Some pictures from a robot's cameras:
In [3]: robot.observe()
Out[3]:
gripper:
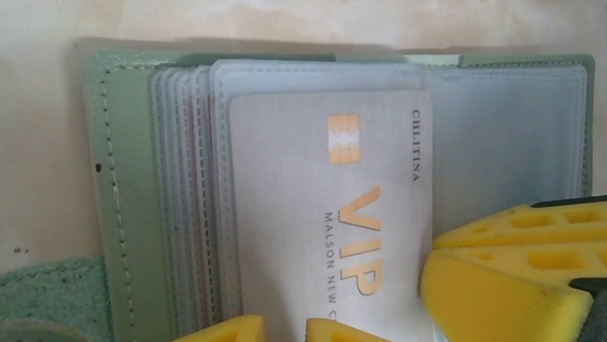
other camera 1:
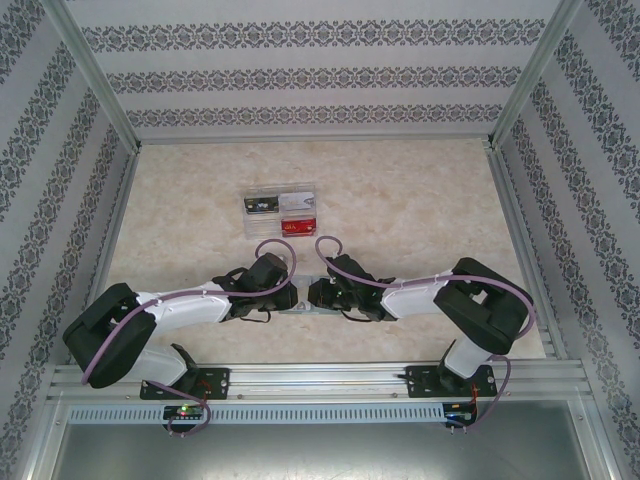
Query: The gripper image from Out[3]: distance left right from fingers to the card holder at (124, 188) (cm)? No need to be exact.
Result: 3 cm left
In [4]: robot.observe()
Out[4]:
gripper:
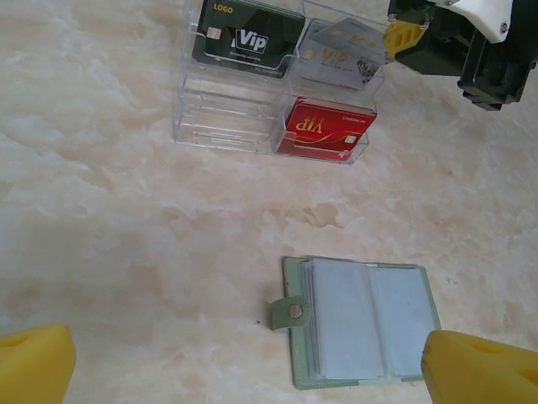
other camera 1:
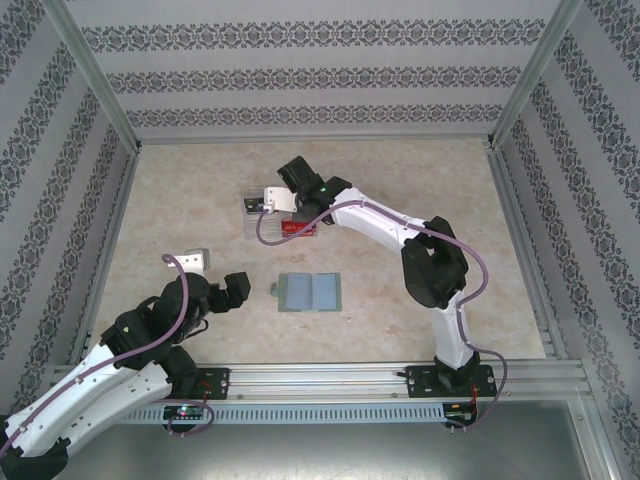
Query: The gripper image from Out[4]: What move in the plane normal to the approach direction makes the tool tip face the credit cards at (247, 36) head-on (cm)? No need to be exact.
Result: 0 cm left, then 8 cm up
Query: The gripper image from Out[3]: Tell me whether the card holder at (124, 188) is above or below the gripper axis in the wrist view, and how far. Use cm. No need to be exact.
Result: 3 cm up
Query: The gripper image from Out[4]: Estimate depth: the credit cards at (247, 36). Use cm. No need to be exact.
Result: 30 cm
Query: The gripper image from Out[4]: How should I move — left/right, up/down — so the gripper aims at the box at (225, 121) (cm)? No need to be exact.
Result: 2 cm left, then 0 cm up
